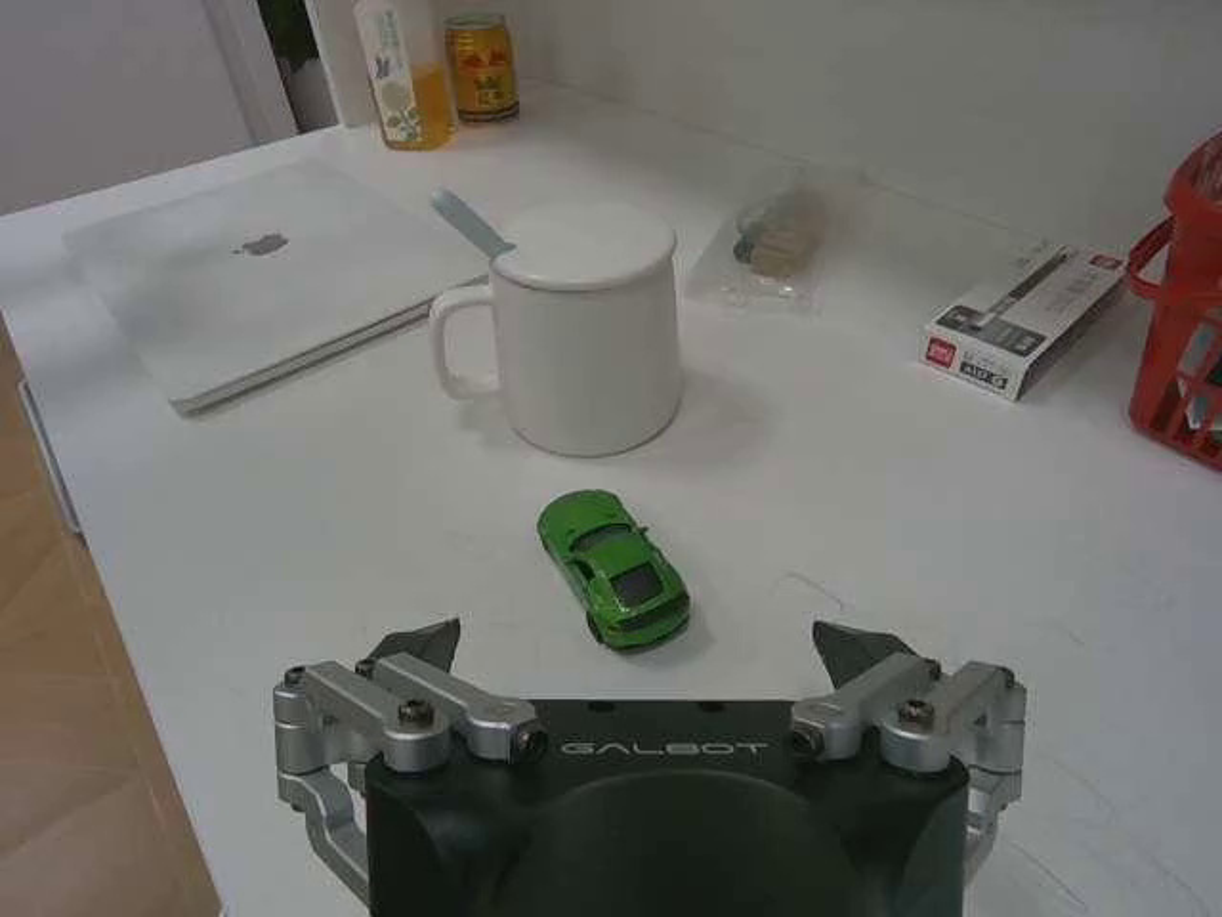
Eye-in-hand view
What would you say the width of the car is?

37 millimetres

The small box is how far from the car?

276 millimetres

Which is the far one, the small box or the car?

the small box

